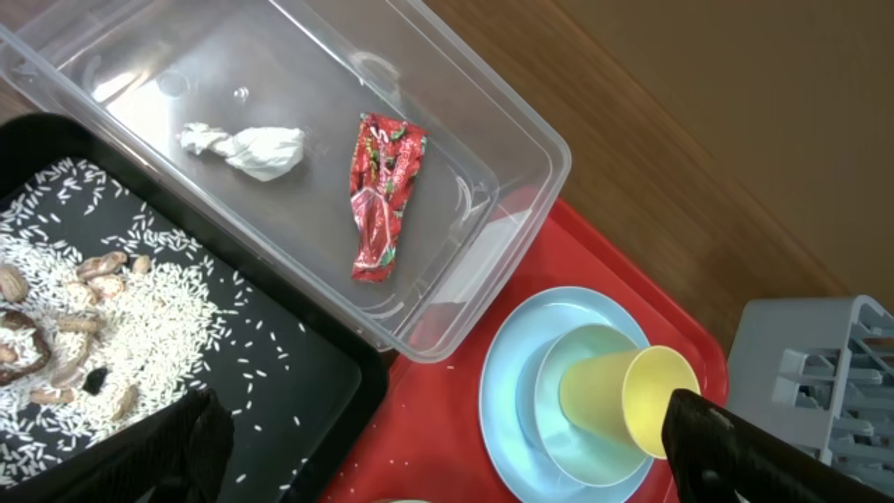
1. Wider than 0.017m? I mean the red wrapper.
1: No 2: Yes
2
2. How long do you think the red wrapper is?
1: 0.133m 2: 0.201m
1
